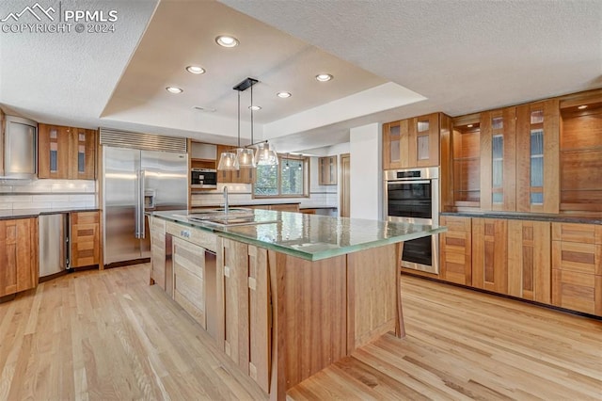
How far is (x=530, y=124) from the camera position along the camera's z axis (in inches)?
126

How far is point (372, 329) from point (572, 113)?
3.28 metres

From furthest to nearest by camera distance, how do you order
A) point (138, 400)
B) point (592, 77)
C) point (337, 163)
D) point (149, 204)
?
point (337, 163) → point (149, 204) → point (592, 77) → point (138, 400)

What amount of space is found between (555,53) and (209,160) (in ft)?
16.6

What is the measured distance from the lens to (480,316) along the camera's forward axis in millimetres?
2725

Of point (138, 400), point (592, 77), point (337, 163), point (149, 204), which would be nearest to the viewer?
point (138, 400)

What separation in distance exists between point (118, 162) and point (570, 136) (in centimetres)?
601

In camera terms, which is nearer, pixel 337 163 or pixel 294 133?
pixel 294 133

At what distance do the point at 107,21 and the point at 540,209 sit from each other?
423 cm

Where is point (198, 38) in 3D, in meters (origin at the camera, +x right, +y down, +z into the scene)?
(-0.82, -1.30, 2.29)

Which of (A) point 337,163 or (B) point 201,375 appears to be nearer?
(B) point 201,375

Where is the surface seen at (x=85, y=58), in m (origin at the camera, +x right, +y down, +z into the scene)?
(-1.65, -1.08, 2.18)

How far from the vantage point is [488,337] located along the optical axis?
2.33 m

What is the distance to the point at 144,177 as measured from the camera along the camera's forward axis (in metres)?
4.62

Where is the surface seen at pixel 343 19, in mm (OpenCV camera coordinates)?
(247, -1047, 1653)

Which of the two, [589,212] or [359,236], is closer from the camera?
[359,236]

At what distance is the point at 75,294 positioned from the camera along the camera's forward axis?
10.8ft

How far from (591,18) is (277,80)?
2.49 m

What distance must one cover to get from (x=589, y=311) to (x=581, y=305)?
0.06 metres

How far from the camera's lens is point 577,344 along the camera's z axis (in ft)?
7.30

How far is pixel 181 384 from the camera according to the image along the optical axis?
5.77ft

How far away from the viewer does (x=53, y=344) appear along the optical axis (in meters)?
2.19

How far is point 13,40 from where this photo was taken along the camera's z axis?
6.24 feet
